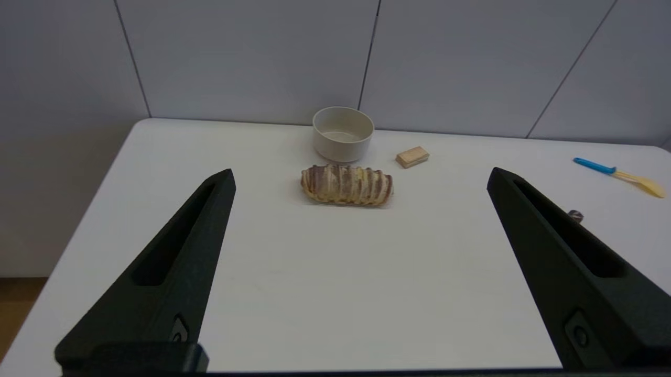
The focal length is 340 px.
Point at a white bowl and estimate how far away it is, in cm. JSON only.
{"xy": [343, 126], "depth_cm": 66.3}
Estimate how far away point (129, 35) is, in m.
0.530
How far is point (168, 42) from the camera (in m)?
0.544
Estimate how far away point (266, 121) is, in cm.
67.7
